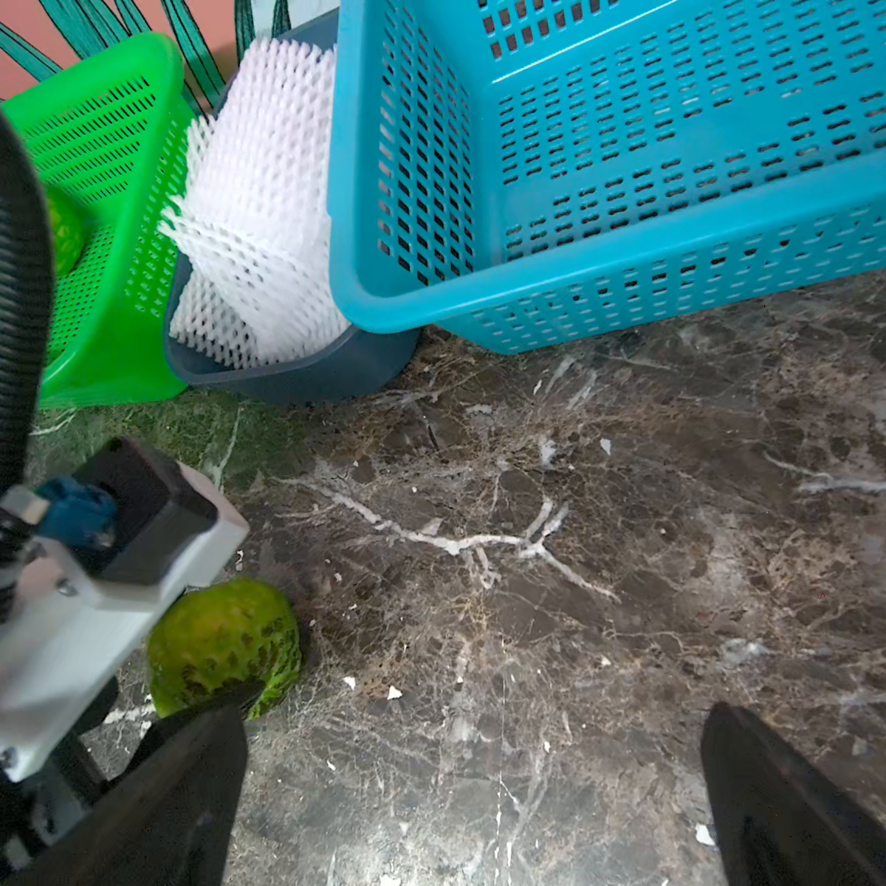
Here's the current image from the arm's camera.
What's the distance between the gripper's fingertips and the dark grey plastic tub at pixel (292, 379)?
Options: 0.227 m | 0.148 m
0.227 m
